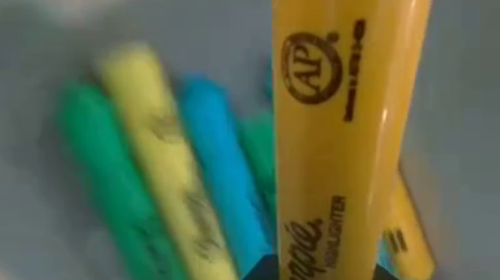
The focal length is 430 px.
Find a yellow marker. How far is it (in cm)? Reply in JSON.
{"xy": [131, 68], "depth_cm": 14.2}
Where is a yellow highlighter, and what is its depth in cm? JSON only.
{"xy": [409, 249], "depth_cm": 18.9}
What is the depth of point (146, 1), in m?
0.149
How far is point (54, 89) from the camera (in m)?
0.144
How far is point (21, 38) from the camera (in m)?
0.138
